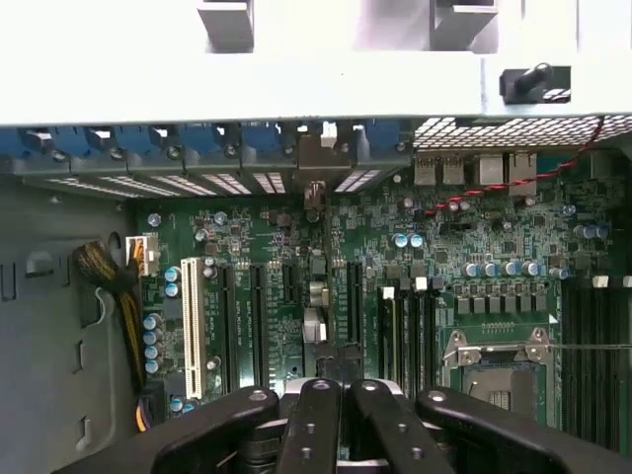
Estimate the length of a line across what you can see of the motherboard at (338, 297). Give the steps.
Physical span ≈ 31.1 cm
Endpoints: (142, 290), (617, 307)
Span in the image = √((617 − 142)² + (307 − 290)²) = 475 px
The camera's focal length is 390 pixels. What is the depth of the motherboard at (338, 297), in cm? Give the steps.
Depth = focal length × physical span / span in the image = 390 × 31.1 / 475 = 25.5 cm
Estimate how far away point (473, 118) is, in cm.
11.3
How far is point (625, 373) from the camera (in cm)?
26.0
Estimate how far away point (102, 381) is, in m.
0.210
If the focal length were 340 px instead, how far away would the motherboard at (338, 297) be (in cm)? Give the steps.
Depth = focal length × physical span / span in the image = 340 × 31.1 / 475 = 22.3 cm
